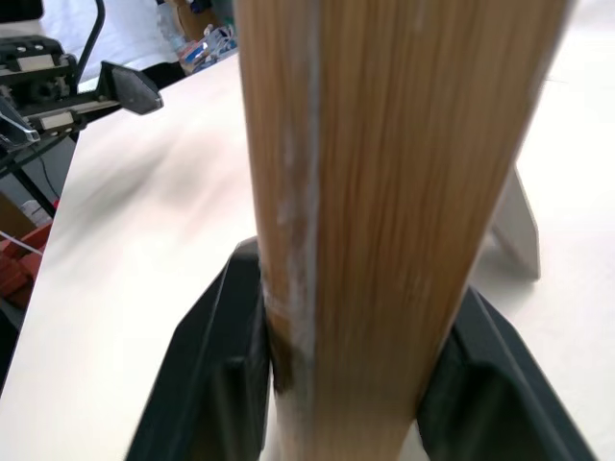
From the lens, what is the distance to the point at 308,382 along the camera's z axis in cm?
6.2

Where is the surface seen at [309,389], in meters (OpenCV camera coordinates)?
(0.001, 0.026, 0.063)

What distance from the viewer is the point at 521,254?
0.115 meters

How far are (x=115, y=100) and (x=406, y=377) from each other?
0.858ft

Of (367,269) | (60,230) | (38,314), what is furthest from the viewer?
(60,230)

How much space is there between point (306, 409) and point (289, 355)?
1.2 centimetres

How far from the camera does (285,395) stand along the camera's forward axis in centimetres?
6.7

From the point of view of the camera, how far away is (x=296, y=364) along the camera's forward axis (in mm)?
61

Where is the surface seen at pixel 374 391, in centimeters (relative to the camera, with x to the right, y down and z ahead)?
(1.2, 2.7, 6.2)

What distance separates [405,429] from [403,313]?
1.15 inches

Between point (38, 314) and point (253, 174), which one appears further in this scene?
point (38, 314)

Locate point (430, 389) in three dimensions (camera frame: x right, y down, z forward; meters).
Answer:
(0.021, 0.027, 0.063)

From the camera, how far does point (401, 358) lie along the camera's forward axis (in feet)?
0.193

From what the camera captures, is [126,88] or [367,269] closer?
[367,269]

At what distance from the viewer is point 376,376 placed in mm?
60

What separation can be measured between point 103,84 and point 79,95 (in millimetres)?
19

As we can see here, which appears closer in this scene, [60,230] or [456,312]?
[456,312]

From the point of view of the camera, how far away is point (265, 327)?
0.208 ft

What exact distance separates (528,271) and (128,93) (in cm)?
24.4

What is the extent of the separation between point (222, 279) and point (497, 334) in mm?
47

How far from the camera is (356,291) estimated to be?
5.3 centimetres

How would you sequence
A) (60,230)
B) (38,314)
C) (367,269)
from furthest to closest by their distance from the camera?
(60,230) > (38,314) > (367,269)

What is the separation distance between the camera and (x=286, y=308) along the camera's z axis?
57 mm
